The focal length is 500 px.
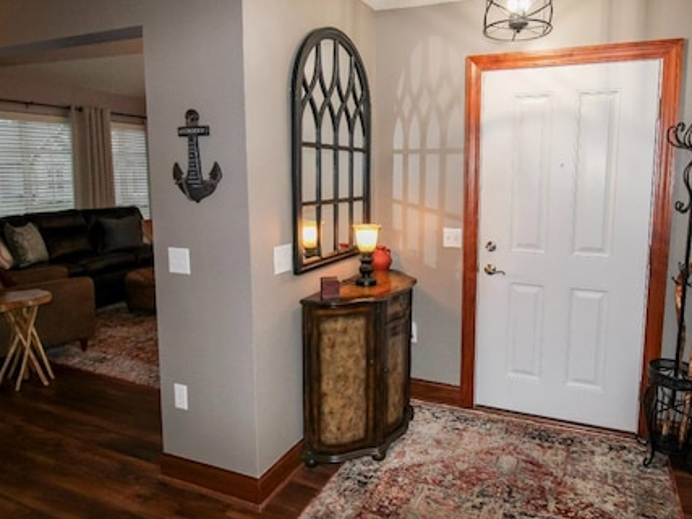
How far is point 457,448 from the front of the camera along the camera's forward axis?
2.71 metres

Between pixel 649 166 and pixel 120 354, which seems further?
pixel 120 354

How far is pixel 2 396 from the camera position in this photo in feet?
12.1

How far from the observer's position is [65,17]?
2572 mm

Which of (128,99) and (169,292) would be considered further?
(128,99)

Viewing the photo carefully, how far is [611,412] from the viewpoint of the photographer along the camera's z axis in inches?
110

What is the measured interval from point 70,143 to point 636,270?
6.49 m

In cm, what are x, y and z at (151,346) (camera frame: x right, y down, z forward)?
(-164, 74, 452)

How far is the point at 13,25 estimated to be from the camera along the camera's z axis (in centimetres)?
278

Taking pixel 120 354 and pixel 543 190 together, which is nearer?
pixel 543 190

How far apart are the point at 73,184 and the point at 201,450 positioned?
204 inches

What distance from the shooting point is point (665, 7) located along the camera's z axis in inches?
93.6

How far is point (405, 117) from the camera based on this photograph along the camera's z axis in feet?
10.2

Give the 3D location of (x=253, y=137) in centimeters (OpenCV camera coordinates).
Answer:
(-39, -53, 220)

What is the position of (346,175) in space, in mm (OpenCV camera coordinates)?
(9, -492, 2922)

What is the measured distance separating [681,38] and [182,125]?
99.3 inches

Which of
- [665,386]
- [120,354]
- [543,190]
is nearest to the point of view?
[665,386]

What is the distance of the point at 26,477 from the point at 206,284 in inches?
54.0

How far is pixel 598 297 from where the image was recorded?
273 centimetres

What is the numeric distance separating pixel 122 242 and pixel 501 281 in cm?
500

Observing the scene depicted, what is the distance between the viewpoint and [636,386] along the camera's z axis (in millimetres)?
2703

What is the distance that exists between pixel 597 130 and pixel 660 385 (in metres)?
1.38

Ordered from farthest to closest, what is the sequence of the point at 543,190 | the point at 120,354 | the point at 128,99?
1. the point at 128,99
2. the point at 120,354
3. the point at 543,190
